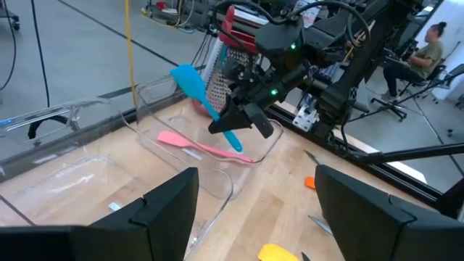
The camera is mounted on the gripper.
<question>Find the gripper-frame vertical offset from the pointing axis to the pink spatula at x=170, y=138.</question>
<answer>120 millimetres down.</answer>
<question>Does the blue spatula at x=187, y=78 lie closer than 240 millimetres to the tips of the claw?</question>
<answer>Nope.</answer>
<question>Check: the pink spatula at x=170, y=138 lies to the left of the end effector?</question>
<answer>Yep.</answer>
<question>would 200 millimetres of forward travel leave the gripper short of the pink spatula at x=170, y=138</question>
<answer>Yep.</answer>
